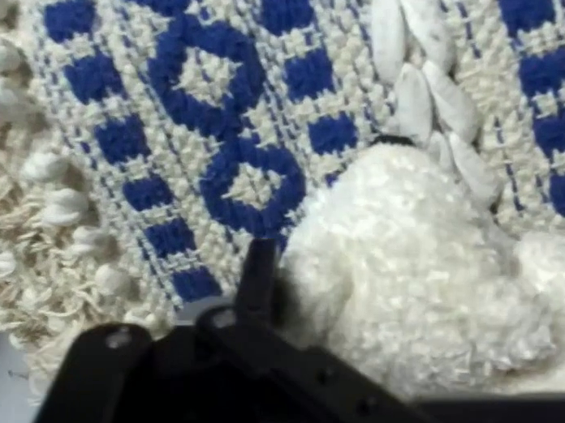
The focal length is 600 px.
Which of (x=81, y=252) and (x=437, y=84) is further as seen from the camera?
(x=81, y=252)

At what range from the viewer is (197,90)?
0.658 ft

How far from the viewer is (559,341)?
15.0cm

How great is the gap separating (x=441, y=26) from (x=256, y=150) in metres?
0.073

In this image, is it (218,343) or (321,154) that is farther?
(321,154)

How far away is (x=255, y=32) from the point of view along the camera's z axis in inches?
7.63

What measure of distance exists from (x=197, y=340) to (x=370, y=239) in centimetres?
5.4

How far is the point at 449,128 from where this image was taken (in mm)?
187

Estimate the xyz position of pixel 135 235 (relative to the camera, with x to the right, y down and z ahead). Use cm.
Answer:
(-5.5, 0.9, 22.6)

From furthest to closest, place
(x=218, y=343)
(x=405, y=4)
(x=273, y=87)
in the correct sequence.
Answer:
(x=273, y=87) > (x=405, y=4) > (x=218, y=343)

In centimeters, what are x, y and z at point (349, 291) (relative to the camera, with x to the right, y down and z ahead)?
(1.7, 2.0, 14.8)

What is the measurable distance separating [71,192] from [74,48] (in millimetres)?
51

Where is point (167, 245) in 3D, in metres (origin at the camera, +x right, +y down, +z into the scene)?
(-0.043, 0.013, 0.226)

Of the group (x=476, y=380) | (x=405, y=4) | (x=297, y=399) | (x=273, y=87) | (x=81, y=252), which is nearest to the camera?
(x=297, y=399)

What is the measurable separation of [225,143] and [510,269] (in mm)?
104

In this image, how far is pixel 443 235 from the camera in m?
0.144

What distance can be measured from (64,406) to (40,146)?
14.4 centimetres

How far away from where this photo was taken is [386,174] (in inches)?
6.07

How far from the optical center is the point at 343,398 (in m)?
0.087

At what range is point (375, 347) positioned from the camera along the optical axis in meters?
0.143

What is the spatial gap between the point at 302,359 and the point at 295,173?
0.116 m

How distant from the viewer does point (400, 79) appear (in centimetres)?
18.1

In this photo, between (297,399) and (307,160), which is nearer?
(297,399)
